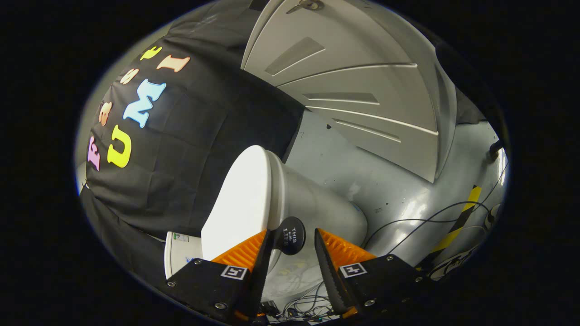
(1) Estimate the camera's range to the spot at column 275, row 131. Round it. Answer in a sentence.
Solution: I'd say 108 centimeters.
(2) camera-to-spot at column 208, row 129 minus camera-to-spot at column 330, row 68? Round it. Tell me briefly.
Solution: Roughly 69 centimeters.
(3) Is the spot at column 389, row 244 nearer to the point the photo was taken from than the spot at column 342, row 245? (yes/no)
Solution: No
